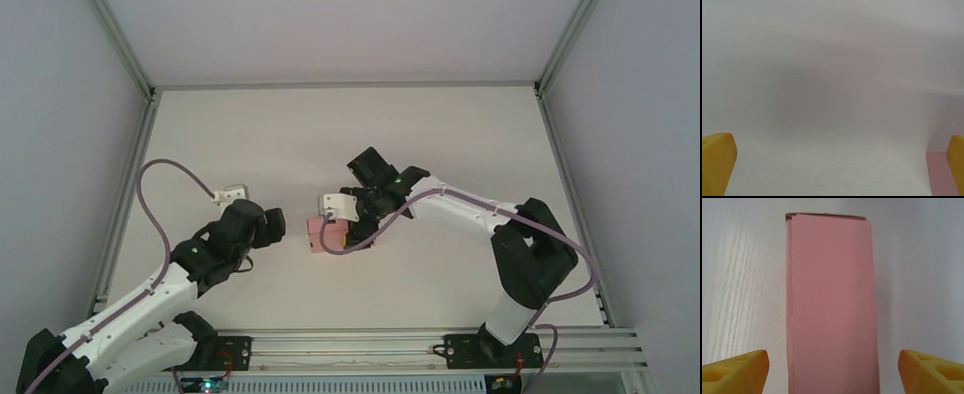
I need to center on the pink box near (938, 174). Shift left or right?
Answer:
right
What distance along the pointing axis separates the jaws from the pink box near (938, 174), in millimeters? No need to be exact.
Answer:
68 mm
